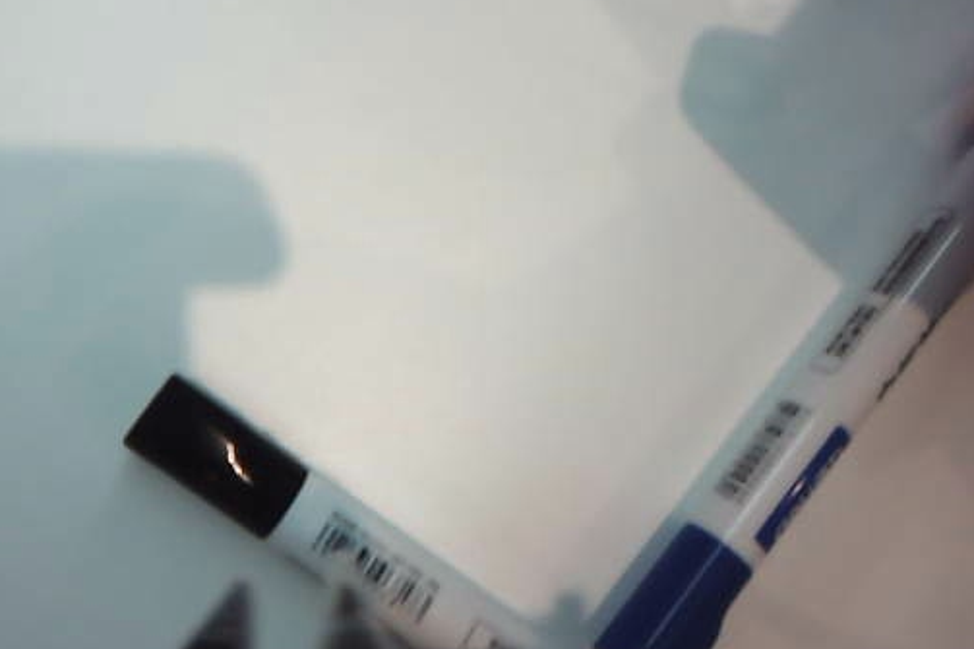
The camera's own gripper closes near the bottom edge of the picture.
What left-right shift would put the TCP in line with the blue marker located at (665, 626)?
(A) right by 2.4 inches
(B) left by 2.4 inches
(A)
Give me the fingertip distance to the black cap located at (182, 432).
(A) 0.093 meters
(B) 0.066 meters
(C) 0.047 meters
(B)
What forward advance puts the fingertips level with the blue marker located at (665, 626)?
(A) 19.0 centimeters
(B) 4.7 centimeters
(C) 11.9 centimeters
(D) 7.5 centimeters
(B)
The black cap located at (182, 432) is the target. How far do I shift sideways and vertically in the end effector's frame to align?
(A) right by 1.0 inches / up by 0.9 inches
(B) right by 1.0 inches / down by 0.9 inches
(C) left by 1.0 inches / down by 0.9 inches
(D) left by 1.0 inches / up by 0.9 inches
(C)
